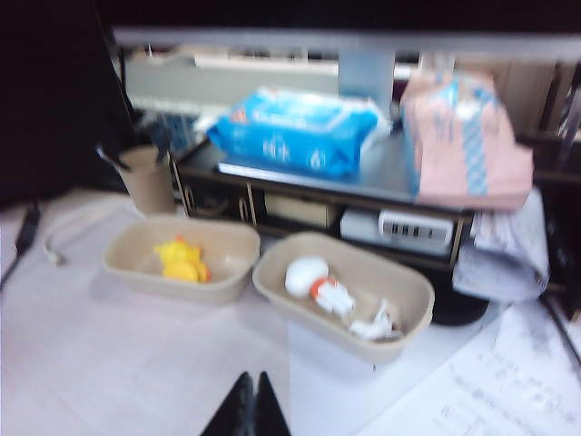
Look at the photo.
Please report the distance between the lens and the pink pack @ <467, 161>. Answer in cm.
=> I'd estimate 39.9 centimetres.
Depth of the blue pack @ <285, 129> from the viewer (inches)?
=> The depth is 19.0 inches.
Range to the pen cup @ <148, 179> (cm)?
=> That's 57.6 centimetres.
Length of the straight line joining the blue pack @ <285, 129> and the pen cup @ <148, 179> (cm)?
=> About 22.1 centimetres apart.
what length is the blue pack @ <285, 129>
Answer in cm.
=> Maybe 18.4 centimetres.
